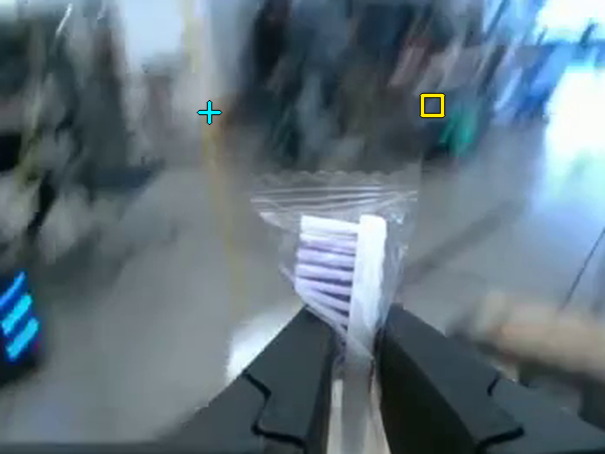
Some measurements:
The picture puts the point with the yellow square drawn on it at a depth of 16.4 feet.
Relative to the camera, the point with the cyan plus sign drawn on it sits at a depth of 17.0 feet.
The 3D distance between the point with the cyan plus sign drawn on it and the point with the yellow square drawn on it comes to 6.6 feet.
